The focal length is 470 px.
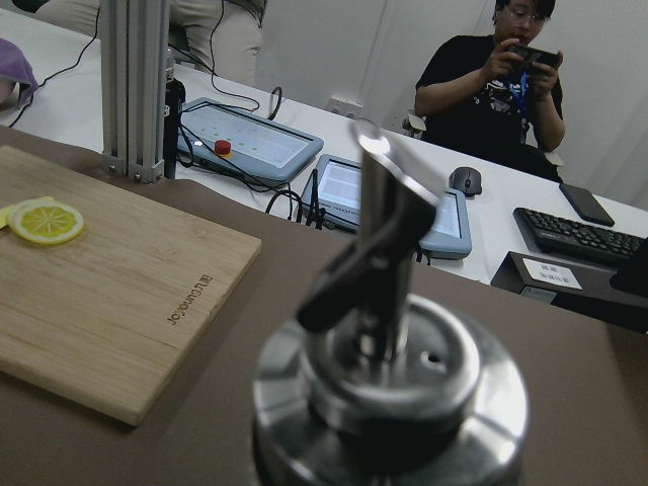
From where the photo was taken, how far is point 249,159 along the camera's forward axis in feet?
2.710

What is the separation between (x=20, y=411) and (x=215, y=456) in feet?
0.450

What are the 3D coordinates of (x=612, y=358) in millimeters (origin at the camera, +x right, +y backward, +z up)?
(316, -514, -129)

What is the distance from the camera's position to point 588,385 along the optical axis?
474 mm

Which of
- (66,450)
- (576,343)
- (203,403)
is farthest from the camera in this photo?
(576,343)

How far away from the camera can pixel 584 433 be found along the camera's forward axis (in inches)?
16.64

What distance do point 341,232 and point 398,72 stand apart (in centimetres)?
174.5

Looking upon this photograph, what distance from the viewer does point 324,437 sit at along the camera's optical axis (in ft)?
0.555

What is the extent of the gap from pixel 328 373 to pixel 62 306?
29.8 cm

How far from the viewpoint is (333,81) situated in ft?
7.606

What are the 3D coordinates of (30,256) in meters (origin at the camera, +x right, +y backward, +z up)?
(-0.261, -0.415, -0.013)

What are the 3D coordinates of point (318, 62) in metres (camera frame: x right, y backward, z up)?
(-0.033, -2.278, 0.873)

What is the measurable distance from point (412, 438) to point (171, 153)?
1.905 ft

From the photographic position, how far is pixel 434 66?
1.680 meters

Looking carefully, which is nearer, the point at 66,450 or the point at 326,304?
the point at 326,304

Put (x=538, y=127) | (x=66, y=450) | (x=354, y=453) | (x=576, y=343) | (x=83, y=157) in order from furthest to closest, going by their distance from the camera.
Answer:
(x=538, y=127) → (x=83, y=157) → (x=576, y=343) → (x=66, y=450) → (x=354, y=453)

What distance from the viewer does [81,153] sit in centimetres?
57.7

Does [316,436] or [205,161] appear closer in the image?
[316,436]

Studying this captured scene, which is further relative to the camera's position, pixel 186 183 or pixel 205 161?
pixel 205 161

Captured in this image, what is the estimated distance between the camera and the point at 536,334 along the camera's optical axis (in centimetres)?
51.5

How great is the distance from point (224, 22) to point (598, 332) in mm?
1261

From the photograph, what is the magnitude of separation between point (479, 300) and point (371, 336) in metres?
0.398

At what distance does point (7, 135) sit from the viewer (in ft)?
1.901
